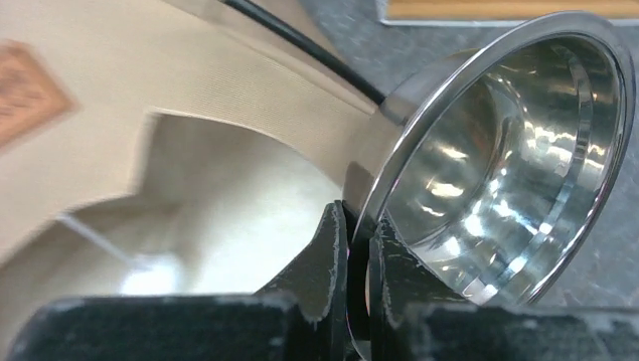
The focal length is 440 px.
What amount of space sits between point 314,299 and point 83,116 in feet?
0.51

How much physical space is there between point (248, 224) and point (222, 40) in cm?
14.7

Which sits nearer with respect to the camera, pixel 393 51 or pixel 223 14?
pixel 223 14

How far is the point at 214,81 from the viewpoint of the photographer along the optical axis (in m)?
0.19

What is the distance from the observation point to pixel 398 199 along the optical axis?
0.18 meters

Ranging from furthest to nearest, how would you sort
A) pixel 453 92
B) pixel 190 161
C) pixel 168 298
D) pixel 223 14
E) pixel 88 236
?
pixel 190 161 → pixel 88 236 → pixel 223 14 → pixel 453 92 → pixel 168 298

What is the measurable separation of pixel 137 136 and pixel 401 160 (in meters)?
0.13

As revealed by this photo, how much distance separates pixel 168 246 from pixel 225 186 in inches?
2.27

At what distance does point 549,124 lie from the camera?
17.5 cm

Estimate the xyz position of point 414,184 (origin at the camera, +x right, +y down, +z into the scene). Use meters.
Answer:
(0.040, 0.002, 0.181)

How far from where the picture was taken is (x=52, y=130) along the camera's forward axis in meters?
0.19

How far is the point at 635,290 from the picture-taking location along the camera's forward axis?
32.0cm

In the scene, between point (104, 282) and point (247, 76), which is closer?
point (247, 76)

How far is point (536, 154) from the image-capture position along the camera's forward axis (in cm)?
18.2

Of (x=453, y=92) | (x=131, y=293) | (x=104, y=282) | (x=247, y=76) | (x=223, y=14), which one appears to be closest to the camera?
(x=453, y=92)

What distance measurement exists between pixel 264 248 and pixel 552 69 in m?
0.20

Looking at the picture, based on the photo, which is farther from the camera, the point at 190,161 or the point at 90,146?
the point at 190,161

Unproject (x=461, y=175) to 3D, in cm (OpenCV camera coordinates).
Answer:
(6.3, -0.2, 18.8)

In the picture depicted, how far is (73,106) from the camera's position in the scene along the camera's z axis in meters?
0.19

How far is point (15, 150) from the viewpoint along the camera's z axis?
18.8 centimetres

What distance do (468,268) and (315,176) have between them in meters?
0.13

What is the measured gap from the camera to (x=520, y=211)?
190 millimetres

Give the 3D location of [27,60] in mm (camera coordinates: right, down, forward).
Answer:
(-113, -47, 179)
